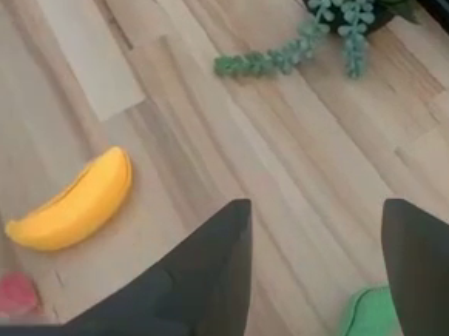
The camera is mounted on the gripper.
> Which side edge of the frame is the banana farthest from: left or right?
right
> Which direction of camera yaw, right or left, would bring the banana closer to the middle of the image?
left
